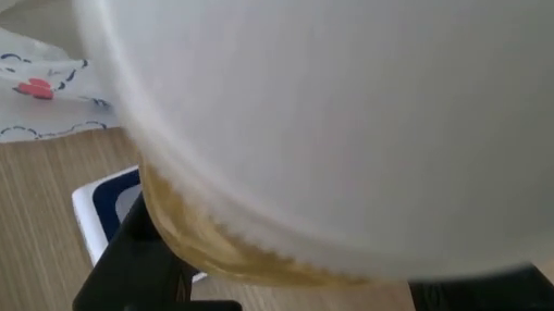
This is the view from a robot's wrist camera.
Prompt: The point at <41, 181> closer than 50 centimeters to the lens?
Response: yes

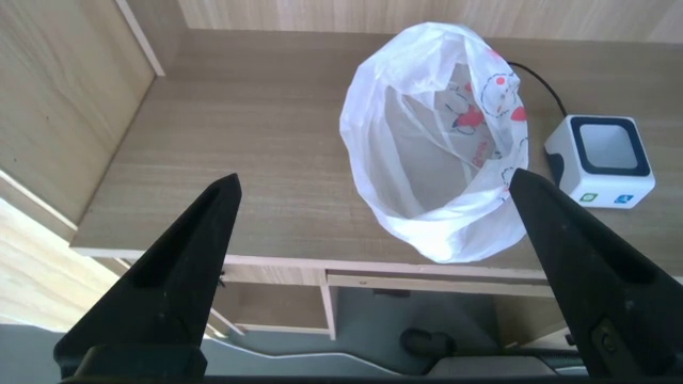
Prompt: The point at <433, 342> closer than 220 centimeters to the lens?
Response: yes

